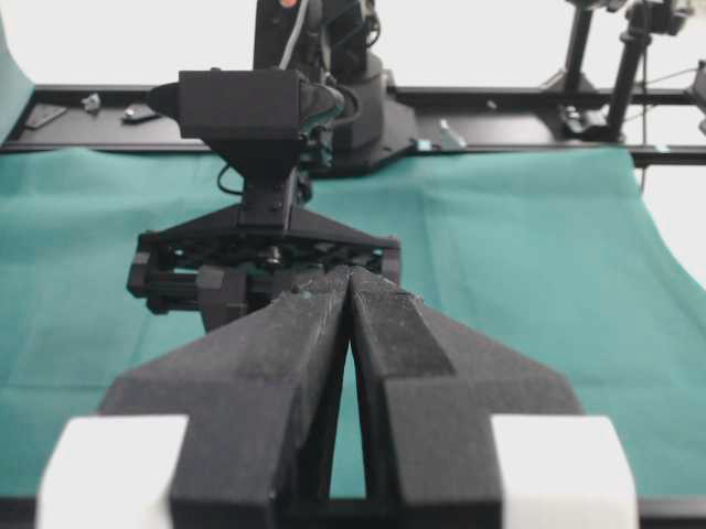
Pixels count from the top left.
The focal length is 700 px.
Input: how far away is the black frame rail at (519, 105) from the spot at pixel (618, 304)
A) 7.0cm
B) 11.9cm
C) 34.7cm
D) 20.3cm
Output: C) 34.7cm
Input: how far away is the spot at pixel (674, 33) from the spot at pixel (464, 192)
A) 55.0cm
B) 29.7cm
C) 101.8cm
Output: B) 29.7cm
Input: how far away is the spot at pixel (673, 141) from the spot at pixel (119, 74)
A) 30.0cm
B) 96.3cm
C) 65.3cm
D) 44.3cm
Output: C) 65.3cm
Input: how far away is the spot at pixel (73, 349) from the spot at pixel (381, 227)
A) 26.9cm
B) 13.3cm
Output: A) 26.9cm
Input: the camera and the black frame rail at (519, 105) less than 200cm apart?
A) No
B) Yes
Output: B) Yes
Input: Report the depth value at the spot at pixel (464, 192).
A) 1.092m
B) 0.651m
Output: B) 0.651m
